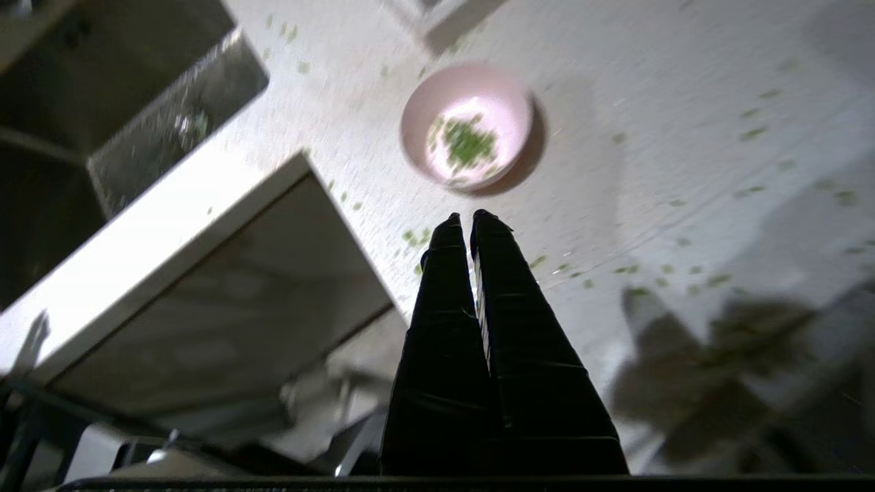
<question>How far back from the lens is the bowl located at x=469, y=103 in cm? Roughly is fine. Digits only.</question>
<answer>42</answer>
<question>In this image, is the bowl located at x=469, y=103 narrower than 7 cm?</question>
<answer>No</answer>
